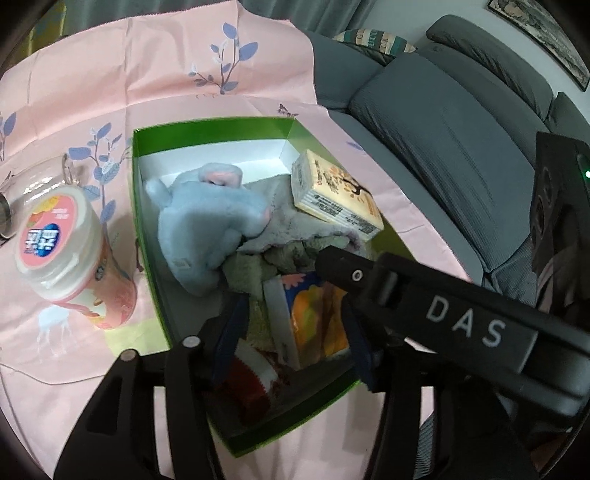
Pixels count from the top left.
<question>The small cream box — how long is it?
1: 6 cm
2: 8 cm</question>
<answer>2: 8 cm</answer>
